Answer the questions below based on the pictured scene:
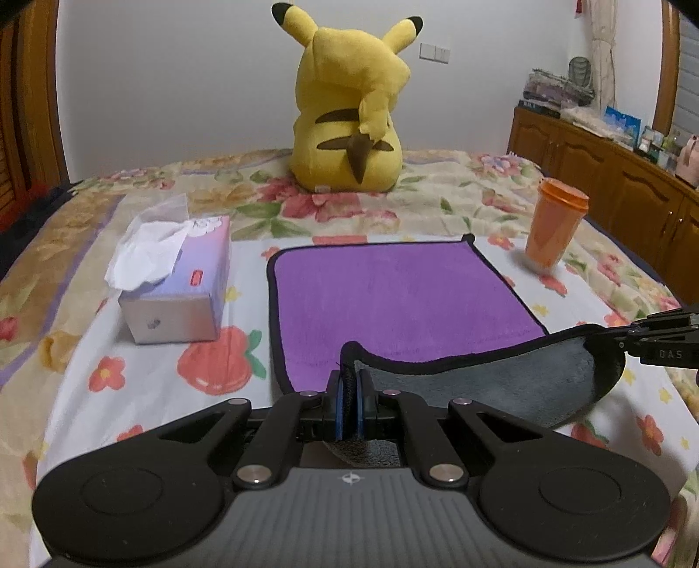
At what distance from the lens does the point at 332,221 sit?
52.8 cm

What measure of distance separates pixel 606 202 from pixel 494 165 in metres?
0.713

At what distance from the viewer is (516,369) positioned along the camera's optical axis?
21.5 cm

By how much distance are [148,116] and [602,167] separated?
2.135 meters

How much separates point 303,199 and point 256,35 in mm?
1185

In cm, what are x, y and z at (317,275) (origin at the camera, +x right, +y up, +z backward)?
(-4.0, 3.1, -36.4)

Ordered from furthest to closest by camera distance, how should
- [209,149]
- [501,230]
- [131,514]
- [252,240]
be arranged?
1. [209,149]
2. [501,230]
3. [252,240]
4. [131,514]

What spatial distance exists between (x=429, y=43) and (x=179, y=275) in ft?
5.583

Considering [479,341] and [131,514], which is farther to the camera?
[479,341]

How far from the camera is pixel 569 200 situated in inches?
13.79

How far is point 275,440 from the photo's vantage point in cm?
7.2

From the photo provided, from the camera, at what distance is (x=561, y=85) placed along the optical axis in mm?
1163

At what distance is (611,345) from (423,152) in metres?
0.837

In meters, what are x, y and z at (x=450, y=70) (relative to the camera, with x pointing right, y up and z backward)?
(0.514, 1.224, -1.341)

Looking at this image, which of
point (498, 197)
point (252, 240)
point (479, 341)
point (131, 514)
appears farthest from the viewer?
point (498, 197)

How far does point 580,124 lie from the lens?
1122mm

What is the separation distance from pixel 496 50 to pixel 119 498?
81.20 inches

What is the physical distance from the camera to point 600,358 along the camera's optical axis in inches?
8.47

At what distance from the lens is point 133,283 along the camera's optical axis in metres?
0.226

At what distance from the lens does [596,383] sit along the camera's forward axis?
0.210 m

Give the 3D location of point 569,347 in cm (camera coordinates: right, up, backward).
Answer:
(17.8, -3.7, -22.4)

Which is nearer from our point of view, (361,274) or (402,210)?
(361,274)

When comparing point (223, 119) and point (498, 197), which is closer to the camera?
point (498, 197)
